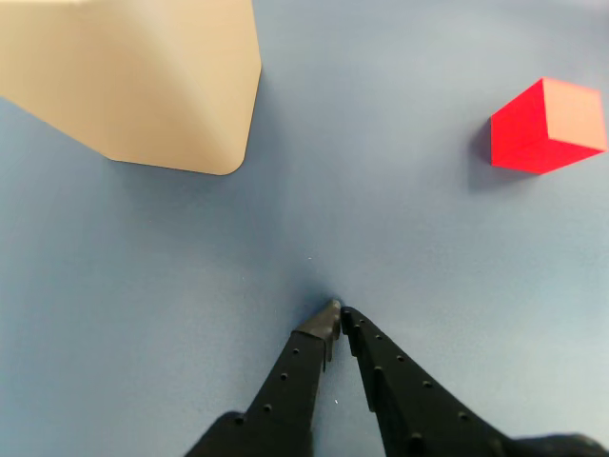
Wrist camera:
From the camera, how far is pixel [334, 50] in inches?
6.4 in
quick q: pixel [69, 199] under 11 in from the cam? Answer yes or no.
yes
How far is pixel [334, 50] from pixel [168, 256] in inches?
6.8 in
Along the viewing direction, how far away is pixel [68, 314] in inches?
5.1 in
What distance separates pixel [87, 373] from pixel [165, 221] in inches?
3.6 in
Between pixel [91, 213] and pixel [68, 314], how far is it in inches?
2.3 in
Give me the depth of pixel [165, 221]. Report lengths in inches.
5.5 in
